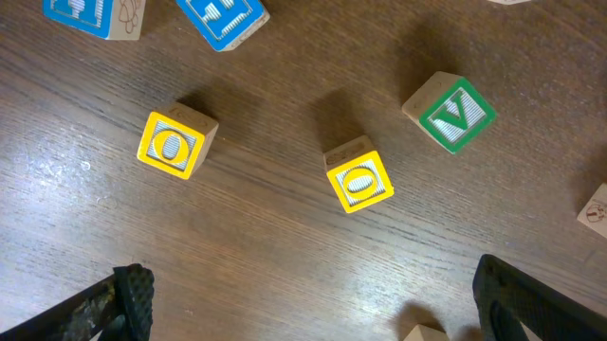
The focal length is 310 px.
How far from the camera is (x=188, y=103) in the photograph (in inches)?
7.39

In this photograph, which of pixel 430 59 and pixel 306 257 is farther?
pixel 306 257

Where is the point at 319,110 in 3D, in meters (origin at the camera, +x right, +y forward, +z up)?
(0.009, 0.188, 0.037)

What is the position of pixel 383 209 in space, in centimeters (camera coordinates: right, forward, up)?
(5.5, 21.4, -2.7)

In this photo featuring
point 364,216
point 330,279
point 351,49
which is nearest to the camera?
point 351,49

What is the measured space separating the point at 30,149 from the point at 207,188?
117mm

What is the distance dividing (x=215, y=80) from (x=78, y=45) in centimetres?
8.0

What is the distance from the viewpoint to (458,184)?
0.206 meters

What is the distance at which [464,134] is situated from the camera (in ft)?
0.530

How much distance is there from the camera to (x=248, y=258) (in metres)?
0.232

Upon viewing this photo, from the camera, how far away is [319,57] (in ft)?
0.579

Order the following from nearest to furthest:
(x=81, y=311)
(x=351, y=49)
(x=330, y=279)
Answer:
1. (x=81, y=311)
2. (x=351, y=49)
3. (x=330, y=279)

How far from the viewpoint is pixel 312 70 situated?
0.180 m

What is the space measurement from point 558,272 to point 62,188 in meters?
0.369

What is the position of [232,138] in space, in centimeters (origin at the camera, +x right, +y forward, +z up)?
(-4.5, 19.6, 2.1)

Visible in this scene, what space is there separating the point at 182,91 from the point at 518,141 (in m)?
0.212

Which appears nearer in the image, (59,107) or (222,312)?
(59,107)

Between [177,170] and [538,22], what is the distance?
216 mm

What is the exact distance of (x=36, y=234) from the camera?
226 millimetres

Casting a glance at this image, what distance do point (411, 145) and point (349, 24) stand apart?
0.082 metres

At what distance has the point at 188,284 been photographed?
0.243m

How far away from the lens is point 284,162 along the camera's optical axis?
7.94 inches

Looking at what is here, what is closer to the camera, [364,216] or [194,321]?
[364,216]
